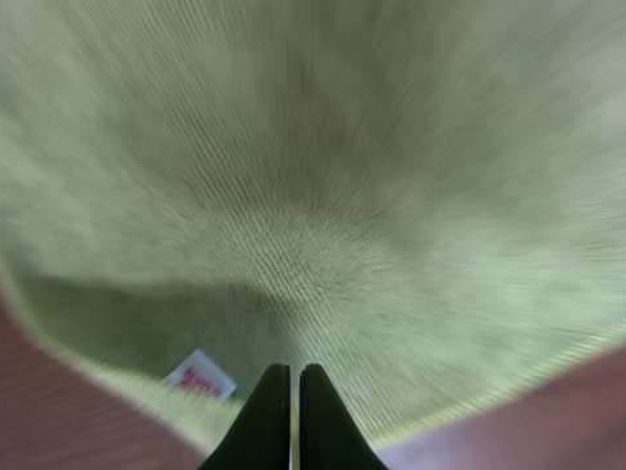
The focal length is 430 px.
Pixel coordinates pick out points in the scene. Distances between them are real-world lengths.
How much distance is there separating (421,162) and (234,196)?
6.1 cm

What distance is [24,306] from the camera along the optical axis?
0.149 metres

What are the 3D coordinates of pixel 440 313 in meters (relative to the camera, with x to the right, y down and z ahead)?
(0.043, 0.027, 0.145)

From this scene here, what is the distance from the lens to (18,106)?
136mm

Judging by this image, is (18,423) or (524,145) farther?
(18,423)

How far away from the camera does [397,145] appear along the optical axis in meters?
0.135

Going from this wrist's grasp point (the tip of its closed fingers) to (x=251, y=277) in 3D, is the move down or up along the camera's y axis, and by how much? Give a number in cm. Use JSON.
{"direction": "up", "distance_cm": 1.9}

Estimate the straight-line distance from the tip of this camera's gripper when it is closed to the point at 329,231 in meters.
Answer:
0.059

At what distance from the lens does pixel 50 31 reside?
0.131 meters

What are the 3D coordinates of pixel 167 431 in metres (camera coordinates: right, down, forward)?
(-0.055, 0.074, 0.156)

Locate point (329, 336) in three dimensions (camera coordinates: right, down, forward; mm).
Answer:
(5, 35, 147)

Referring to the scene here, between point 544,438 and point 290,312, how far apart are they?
100 millimetres

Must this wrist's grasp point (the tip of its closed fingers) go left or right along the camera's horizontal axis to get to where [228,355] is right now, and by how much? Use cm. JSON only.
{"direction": "left", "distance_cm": 2.4}

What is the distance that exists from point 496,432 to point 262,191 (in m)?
0.118

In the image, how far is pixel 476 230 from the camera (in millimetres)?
139

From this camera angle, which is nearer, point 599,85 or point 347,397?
point 599,85

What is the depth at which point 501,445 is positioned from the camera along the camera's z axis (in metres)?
0.153

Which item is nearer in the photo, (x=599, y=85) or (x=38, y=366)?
(x=599, y=85)

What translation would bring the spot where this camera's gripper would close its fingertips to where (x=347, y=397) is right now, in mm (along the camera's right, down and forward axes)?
(18, 24, 56)

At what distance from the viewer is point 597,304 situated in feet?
0.467

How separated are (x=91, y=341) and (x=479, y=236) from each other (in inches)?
5.53

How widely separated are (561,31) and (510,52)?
0.050ft

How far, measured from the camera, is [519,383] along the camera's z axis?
148mm

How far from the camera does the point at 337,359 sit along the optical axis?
0.489 feet

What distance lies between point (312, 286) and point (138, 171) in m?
0.070
